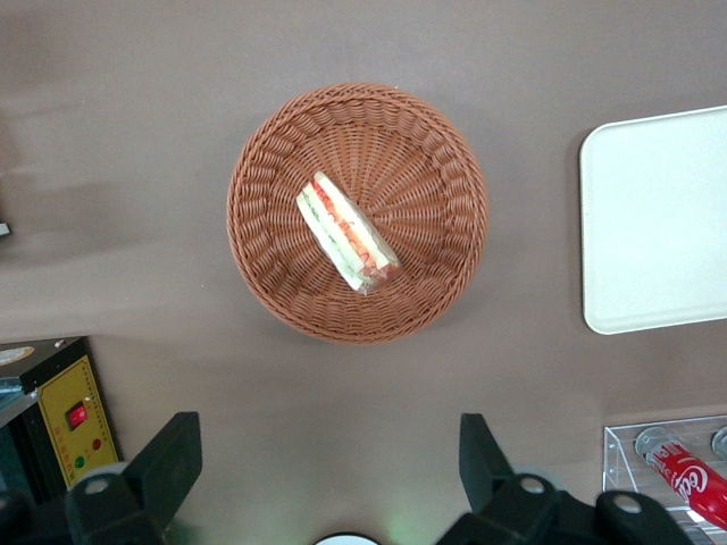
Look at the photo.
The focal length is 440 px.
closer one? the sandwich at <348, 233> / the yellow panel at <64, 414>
The sandwich.
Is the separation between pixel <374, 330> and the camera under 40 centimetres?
No.
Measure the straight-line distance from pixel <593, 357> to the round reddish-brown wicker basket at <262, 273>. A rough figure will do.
45 centimetres.
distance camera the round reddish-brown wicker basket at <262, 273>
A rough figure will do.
52 centimetres.
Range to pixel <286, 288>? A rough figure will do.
54 centimetres.
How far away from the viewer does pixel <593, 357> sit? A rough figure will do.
59 centimetres.
